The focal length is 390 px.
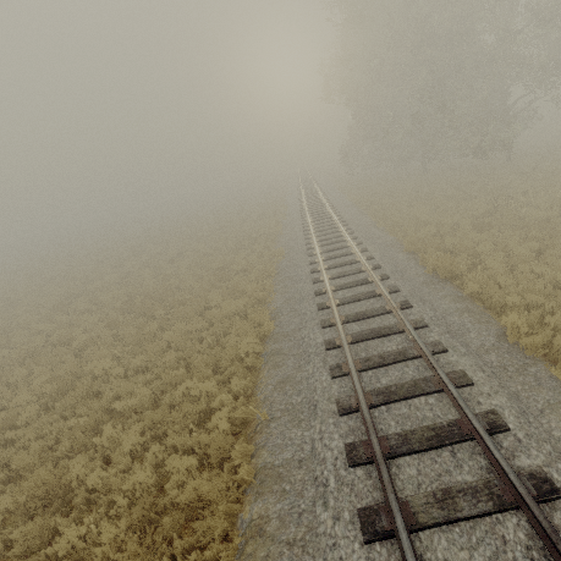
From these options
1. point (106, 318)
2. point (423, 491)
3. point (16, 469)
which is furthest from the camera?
point (106, 318)

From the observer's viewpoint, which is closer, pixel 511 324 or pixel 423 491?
pixel 423 491

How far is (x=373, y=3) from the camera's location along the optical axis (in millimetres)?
29254

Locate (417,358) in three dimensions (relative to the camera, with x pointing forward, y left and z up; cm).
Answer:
(783, -287, -165)

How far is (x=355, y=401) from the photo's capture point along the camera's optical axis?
23.0 feet

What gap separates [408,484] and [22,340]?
17410 mm

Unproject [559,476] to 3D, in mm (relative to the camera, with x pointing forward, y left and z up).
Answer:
(4545, -3588, -2521)

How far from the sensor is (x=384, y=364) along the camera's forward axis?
7867 millimetres

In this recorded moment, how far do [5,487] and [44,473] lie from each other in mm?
1539

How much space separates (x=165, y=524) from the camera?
611cm

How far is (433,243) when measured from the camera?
14.8 metres

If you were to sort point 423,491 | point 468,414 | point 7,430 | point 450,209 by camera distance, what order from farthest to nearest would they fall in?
point 450,209, point 7,430, point 468,414, point 423,491

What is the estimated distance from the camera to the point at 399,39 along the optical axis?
28.5m

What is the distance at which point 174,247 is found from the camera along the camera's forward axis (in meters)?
29.4

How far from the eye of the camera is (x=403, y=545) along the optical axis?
4.12 meters

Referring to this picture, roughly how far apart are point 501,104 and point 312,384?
99.2 ft

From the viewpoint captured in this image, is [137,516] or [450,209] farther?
[450,209]

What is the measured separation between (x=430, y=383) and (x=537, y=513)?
3.00m

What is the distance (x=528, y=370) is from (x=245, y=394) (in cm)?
613

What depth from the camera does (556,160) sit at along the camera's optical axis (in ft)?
80.2

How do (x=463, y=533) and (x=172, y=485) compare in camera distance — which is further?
(x=172, y=485)

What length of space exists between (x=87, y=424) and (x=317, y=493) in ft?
20.5
